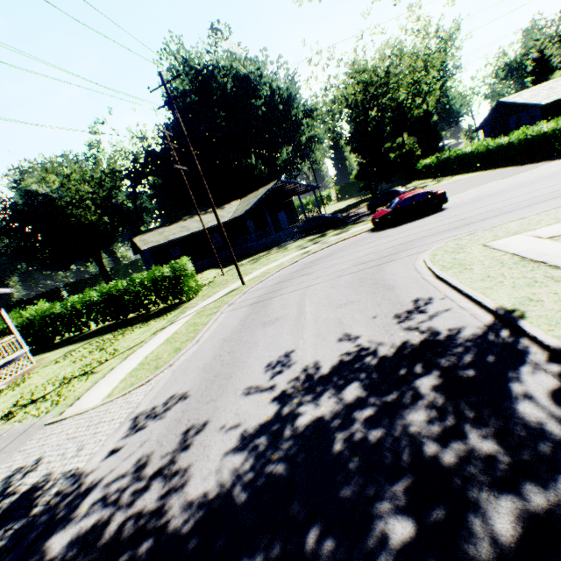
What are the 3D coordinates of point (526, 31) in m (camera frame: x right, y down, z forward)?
(63.93, -64.62, 72.94)

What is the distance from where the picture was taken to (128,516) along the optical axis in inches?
172

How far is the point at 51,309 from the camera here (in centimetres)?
1998

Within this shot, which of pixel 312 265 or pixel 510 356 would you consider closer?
pixel 510 356

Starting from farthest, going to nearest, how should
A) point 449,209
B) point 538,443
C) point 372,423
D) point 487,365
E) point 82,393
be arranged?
point 449,209 → point 82,393 → point 487,365 → point 372,423 → point 538,443

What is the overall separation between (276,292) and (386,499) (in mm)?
10423

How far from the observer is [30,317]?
2039 cm

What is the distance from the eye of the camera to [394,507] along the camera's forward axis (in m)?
3.26

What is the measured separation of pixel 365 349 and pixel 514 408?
289 centimetres

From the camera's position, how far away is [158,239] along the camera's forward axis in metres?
30.7

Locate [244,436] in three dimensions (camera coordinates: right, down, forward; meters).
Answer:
(-0.67, 2.87, 5.14)

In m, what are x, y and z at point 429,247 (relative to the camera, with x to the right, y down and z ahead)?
(6.31, -1.40, 11.92)

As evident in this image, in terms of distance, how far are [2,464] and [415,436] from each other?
9874 millimetres

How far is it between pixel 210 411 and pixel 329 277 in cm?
817

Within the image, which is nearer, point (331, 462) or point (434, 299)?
point (331, 462)

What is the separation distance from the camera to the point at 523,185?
17.1 meters

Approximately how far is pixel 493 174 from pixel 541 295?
26418 mm

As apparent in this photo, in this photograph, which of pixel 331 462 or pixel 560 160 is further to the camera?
pixel 560 160

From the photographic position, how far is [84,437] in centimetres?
692

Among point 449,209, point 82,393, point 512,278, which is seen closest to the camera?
point 512,278

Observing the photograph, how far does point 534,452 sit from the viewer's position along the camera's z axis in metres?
3.31

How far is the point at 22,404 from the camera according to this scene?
10.7m

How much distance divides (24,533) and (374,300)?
9.14m
